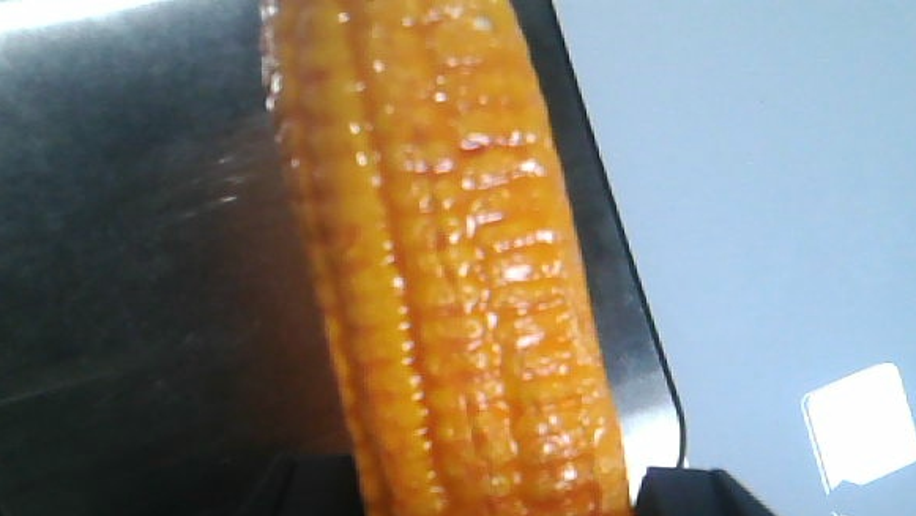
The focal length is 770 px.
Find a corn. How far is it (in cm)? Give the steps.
Position in the image: (426, 180)
Edges: (341, 393), (598, 344)
Span in the image = √((598 − 341)² + (393 − 344)²) = 262 px
True span ≈ 3.3 cm
Distance = focal length × true span / span in the image = 770 × 3.3 / 262 = 9.7 cm
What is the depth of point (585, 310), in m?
0.10
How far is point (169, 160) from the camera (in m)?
0.14
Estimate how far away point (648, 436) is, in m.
0.18
